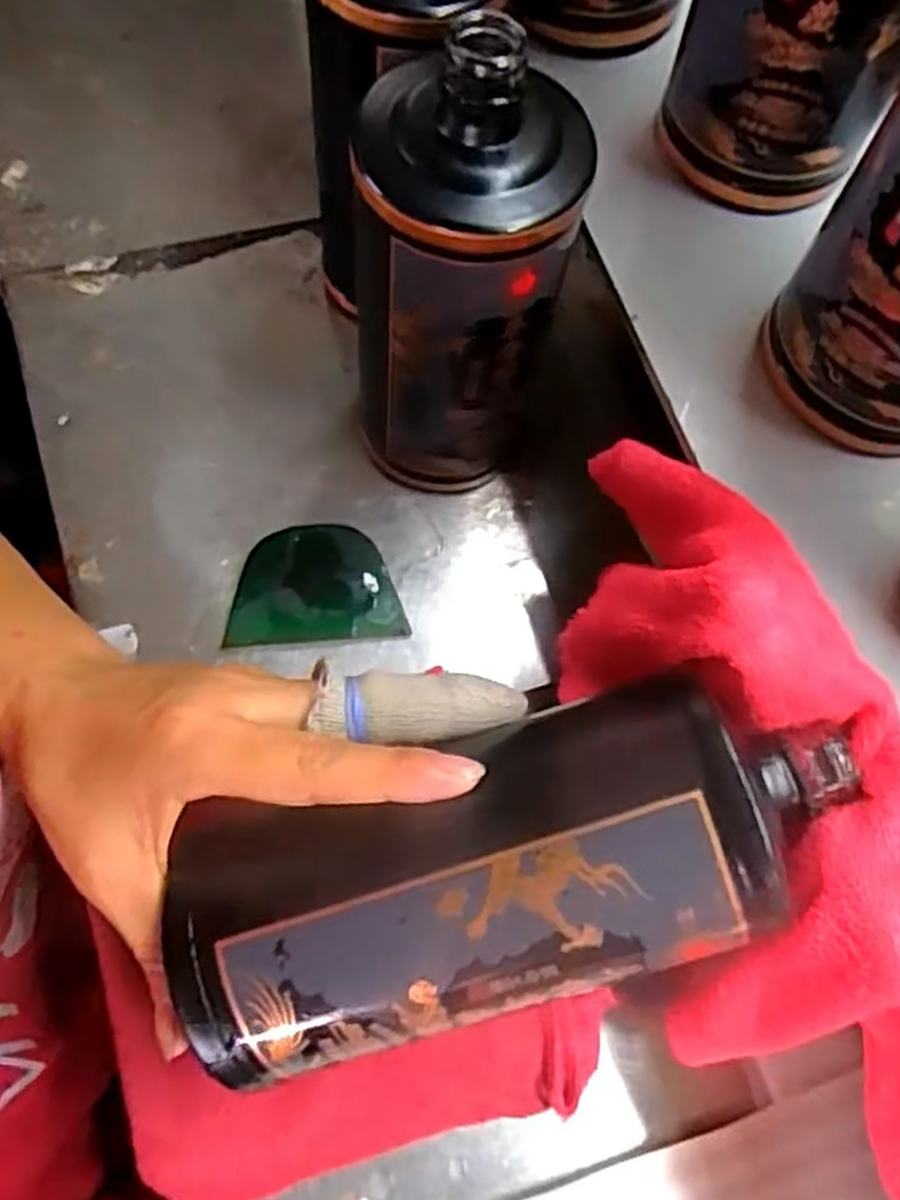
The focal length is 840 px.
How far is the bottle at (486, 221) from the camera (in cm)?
33.0
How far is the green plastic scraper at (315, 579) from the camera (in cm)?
39.0
